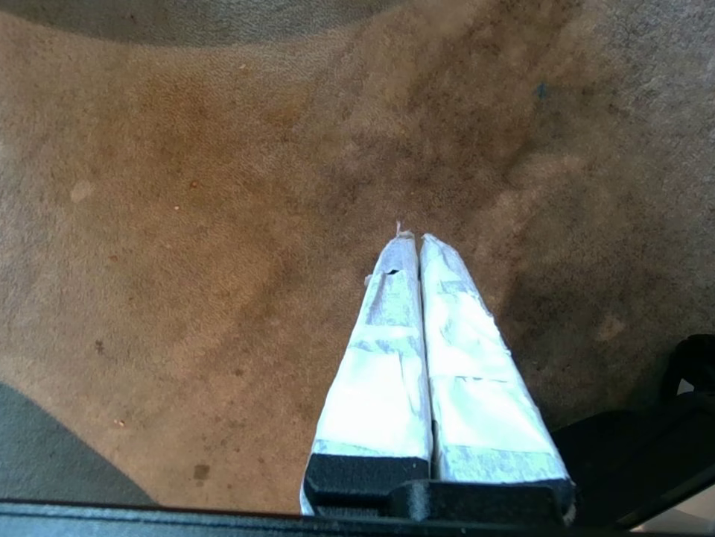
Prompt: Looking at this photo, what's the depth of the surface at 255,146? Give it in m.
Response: 0.488 m

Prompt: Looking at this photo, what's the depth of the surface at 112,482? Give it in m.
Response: 0.570 m

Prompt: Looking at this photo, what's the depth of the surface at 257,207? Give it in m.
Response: 0.499 m

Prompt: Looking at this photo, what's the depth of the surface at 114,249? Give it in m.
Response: 0.516 m

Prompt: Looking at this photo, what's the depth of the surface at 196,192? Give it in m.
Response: 0.500 m

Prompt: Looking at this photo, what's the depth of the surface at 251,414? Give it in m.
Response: 0.544 m

